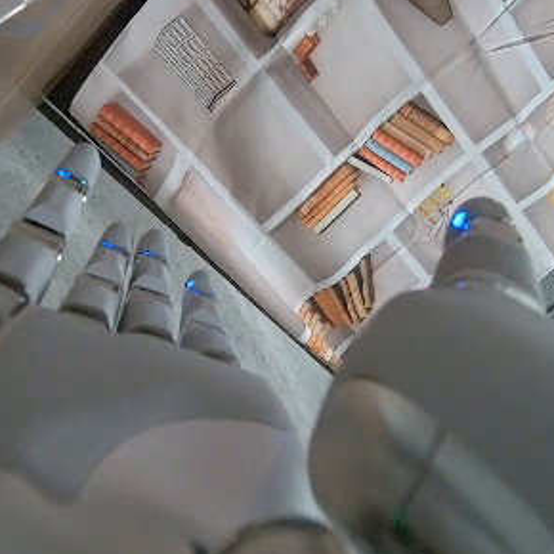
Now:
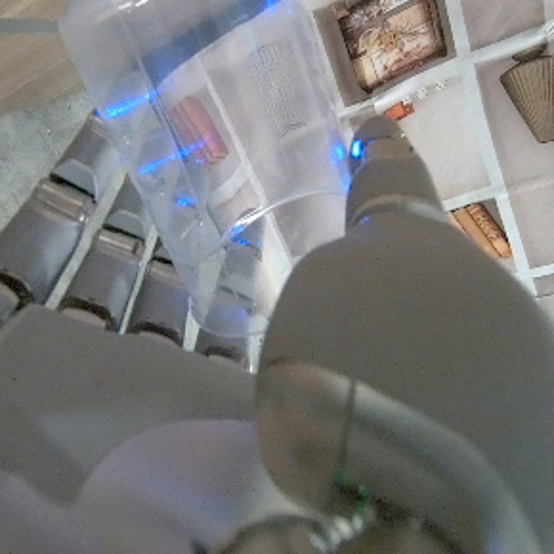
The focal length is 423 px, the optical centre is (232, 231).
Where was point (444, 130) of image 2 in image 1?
[354, 47]
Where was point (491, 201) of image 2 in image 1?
[419, 96]
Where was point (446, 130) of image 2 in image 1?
[356, 46]
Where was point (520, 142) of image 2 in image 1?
[424, 31]
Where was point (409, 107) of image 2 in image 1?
[316, 38]
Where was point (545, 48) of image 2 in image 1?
out of view
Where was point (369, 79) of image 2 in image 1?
[270, 24]
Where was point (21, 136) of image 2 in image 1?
out of view
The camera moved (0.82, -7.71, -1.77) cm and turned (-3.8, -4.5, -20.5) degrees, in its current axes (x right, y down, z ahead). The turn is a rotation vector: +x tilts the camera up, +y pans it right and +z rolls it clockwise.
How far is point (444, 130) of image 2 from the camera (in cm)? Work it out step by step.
Match in image 1: (354, 47)
Lens distortion: small, but non-square pixels can throw off triangulation
Depth by eye ≈ 66.8 cm
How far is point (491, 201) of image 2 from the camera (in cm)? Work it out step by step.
Match in image 1: (419, 96)
Lens distortion: small, but non-square pixels can throw off triangulation
Depth by eye ≈ 69.4 cm
